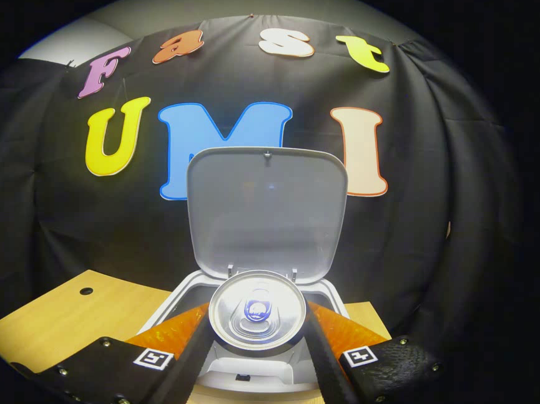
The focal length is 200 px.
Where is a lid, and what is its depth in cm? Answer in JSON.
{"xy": [265, 191], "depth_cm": 23.2}
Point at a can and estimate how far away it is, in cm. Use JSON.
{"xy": [256, 305], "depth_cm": 11.8}
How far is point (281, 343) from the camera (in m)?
0.10
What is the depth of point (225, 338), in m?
0.10
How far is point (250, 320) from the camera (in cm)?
11.1
